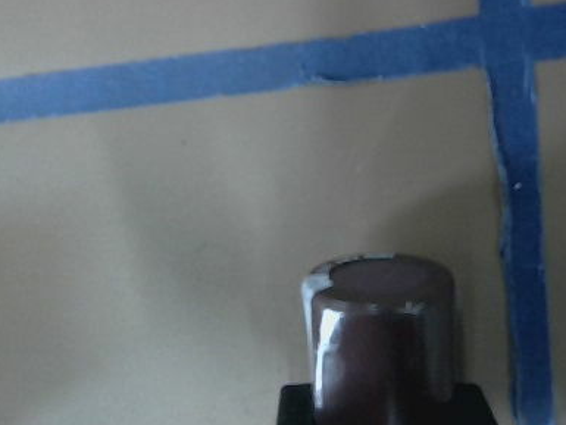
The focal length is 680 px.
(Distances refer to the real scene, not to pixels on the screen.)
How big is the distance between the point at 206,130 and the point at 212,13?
0.025 metres

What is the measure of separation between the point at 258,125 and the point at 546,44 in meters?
0.062

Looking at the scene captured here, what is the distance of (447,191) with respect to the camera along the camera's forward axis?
0.144 metres

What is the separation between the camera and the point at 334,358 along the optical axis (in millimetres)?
129

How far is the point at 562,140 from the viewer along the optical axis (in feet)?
0.448

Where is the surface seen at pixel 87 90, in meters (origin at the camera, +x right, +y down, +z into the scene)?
(-0.043, -0.027, 0.153)

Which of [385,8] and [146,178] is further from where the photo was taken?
[146,178]

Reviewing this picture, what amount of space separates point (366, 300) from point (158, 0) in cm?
7.7

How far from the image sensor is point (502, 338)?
0.498 ft

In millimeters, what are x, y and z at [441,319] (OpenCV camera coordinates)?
(30, 20, 129)

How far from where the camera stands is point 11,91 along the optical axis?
0.157 metres

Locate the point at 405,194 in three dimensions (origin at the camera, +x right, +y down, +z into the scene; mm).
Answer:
(27, -4, 146)

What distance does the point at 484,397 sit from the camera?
0.148 m

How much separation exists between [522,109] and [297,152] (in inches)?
1.90

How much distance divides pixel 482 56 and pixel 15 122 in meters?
0.105

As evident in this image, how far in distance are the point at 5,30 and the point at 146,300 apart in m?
0.069

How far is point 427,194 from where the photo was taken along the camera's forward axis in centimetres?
14.5

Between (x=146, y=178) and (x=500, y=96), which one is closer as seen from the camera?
(x=500, y=96)

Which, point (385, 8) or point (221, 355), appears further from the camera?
point (221, 355)

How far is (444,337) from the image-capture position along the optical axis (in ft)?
0.430

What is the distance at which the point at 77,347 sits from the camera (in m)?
0.174
